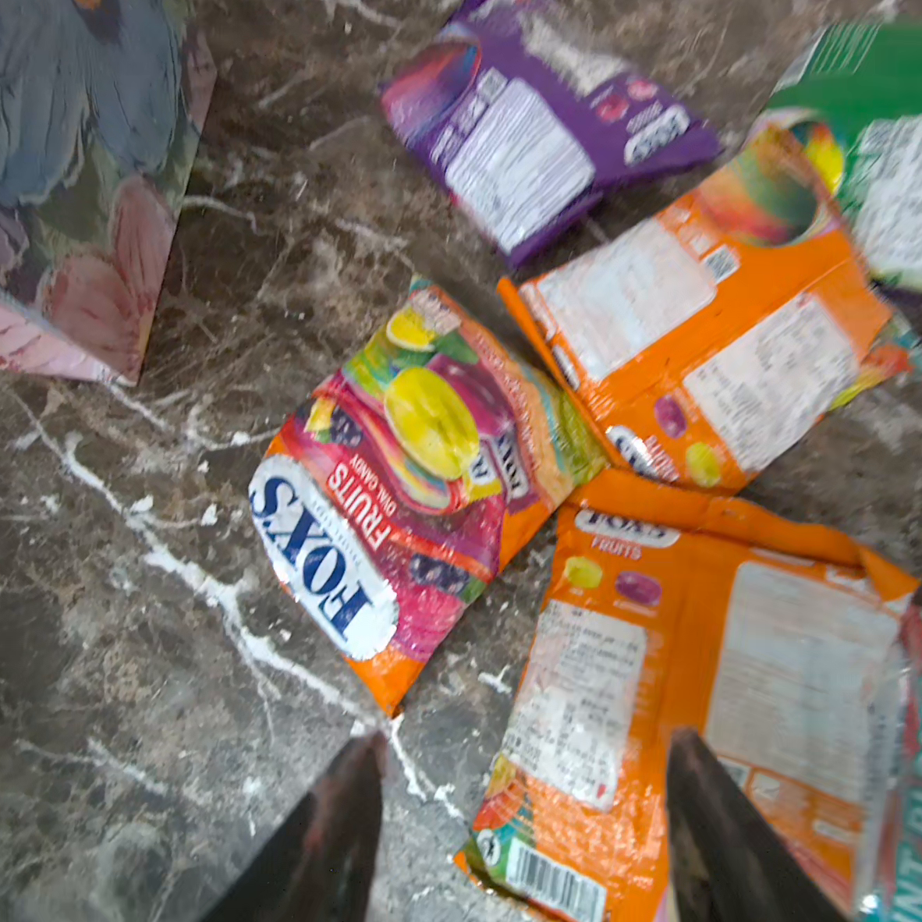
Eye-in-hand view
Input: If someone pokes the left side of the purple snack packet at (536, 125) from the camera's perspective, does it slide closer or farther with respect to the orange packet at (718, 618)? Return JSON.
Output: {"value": "closer"}
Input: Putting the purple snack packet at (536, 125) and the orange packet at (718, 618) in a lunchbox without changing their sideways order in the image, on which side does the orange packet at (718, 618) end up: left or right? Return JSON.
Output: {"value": "right"}
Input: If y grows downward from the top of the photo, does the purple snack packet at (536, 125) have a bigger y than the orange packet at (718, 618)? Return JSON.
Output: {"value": "no"}
